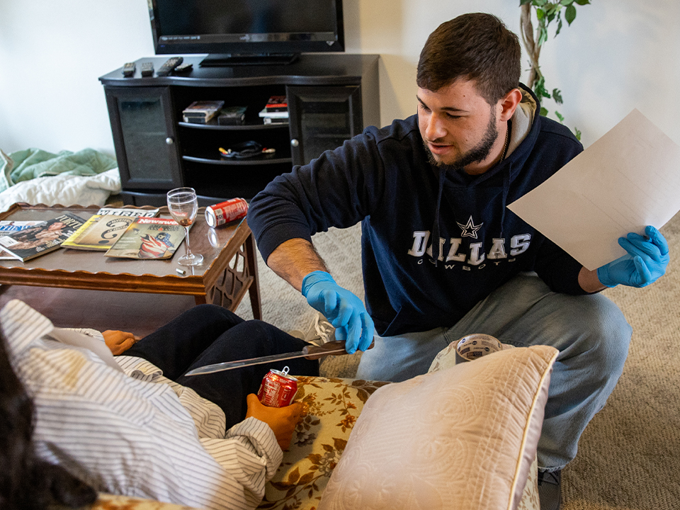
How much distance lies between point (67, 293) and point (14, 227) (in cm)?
24

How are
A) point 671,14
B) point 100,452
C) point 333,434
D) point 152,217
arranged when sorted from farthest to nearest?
point 671,14, point 152,217, point 333,434, point 100,452

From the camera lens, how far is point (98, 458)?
65cm

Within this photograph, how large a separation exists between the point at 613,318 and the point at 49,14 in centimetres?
301

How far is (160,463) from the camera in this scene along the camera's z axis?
0.68 m

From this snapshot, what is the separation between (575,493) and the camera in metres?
1.30

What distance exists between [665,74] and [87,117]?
112 inches

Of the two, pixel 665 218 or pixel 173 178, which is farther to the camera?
pixel 173 178

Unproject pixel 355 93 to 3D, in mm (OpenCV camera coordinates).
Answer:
(67, -687, 2536)

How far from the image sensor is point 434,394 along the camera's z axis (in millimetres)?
770

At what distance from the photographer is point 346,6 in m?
2.79

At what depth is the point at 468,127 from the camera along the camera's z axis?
1.16 meters

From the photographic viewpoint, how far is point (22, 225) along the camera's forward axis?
183cm

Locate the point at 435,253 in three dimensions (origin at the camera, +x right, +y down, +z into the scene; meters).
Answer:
(0.21, 0.00, 1.31)

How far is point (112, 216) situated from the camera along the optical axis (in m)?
1.86

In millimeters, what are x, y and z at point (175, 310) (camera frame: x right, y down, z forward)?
(-467, 159, 1736)

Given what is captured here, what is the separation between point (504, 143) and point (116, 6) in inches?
95.4

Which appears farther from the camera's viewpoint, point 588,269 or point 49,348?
point 588,269

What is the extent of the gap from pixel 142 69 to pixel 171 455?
7.84 feet

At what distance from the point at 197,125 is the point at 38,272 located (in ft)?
4.29

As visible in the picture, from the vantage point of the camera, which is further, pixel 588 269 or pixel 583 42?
pixel 583 42

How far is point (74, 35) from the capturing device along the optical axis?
3.05 m

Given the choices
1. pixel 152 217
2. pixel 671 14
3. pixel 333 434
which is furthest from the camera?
pixel 671 14
